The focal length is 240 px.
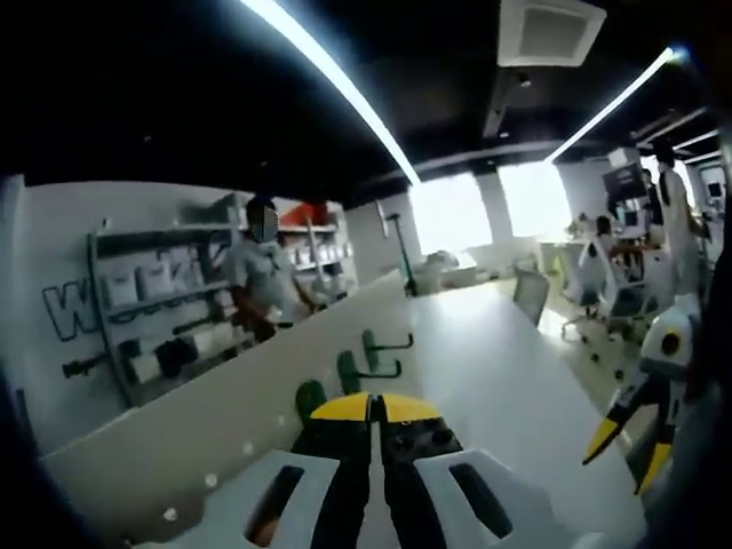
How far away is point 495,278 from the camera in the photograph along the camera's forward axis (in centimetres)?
472.0

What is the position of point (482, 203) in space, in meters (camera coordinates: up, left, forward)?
(1.634, -2.392, 4.610)

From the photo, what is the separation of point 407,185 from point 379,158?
1.13 m

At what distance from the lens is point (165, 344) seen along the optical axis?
5.141ft

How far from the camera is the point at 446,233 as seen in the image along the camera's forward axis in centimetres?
488.9

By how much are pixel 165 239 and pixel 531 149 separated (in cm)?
597.4

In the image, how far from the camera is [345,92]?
158.8 cm

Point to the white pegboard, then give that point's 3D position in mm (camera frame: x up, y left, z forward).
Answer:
[206,423], at (-54, 61, 64)

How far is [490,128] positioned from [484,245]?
2.42 metres

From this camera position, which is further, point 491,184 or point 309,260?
point 491,184

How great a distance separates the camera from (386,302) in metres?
0.30

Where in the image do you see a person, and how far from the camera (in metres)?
(268, 275), 1.398 metres

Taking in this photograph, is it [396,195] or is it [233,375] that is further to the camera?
[396,195]

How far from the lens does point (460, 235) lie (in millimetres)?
4820

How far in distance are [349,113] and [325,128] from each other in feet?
1.25

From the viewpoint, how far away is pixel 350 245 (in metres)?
5.08

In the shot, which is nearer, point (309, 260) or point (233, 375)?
point (233, 375)

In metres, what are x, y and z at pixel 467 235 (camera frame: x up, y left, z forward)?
(0.942, -2.053, 4.781)

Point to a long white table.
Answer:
[503, 378]

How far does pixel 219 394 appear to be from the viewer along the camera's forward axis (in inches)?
2.94
